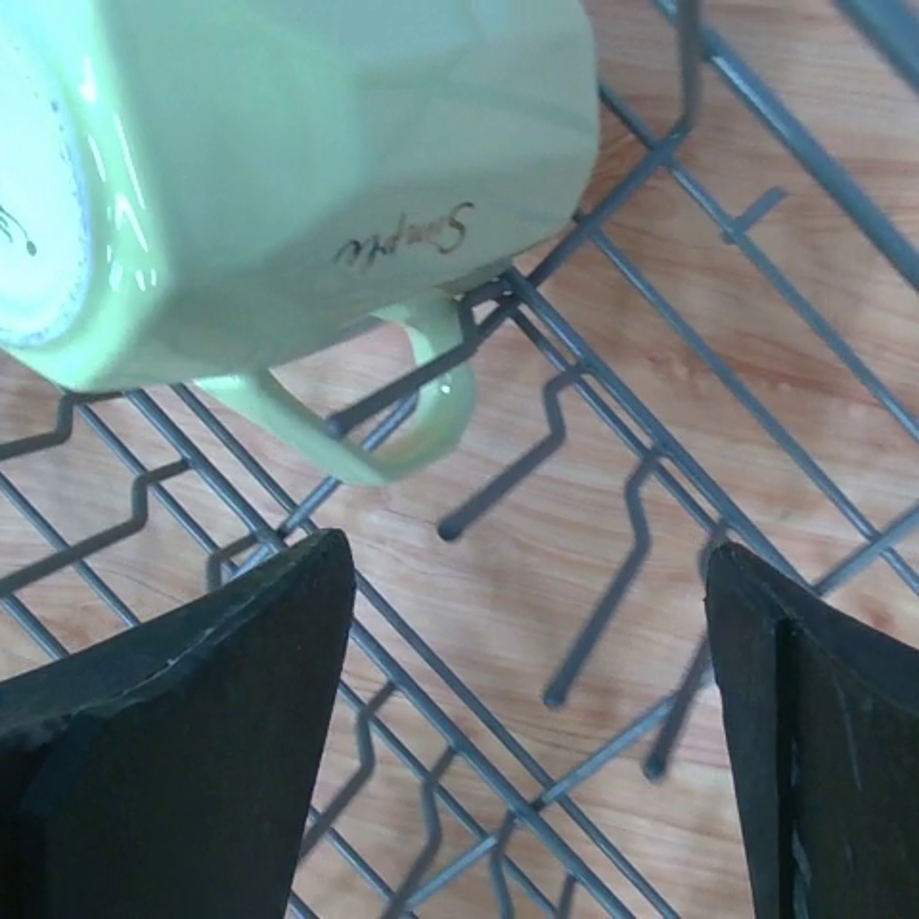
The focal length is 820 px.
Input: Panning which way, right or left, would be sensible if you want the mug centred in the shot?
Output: left
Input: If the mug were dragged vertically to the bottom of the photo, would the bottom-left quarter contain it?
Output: yes
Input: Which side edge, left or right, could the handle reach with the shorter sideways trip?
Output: left
